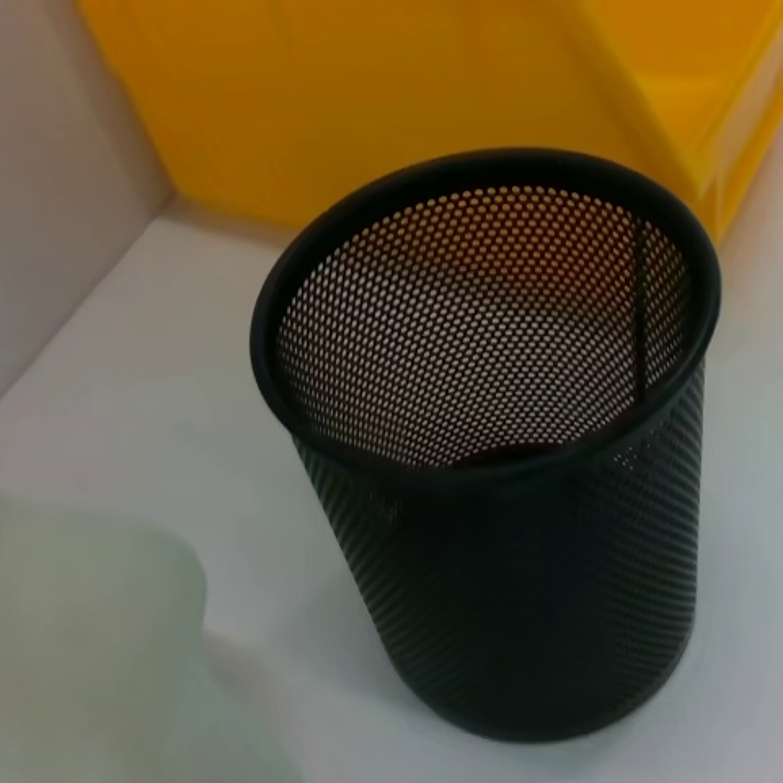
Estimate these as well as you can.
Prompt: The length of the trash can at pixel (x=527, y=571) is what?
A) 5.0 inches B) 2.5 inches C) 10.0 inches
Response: A

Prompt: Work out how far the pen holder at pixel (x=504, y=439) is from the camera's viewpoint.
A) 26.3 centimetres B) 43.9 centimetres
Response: A

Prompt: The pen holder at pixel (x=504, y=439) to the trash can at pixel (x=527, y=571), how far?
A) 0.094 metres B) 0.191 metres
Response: A

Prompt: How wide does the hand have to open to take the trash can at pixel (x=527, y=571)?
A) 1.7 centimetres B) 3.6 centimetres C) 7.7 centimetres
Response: C

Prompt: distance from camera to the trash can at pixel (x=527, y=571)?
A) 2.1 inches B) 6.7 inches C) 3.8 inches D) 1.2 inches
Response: B

